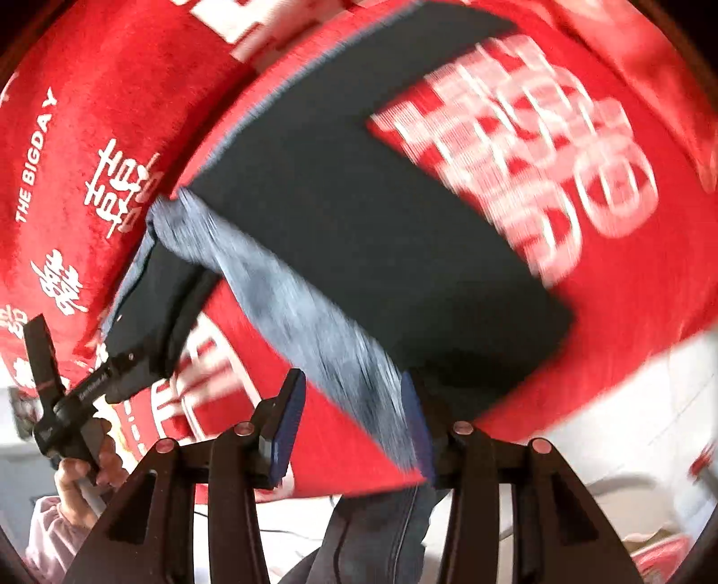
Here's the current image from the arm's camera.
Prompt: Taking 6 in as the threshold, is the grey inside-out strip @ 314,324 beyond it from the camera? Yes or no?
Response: Yes.

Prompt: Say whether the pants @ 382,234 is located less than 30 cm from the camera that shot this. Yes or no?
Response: Yes.

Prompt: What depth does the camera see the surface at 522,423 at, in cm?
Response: 15.4 cm.

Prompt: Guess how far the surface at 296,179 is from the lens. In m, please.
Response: 0.202 m.

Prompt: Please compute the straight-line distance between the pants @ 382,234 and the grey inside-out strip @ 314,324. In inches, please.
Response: 3.1 in.

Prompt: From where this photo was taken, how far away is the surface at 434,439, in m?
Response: 0.073 m.

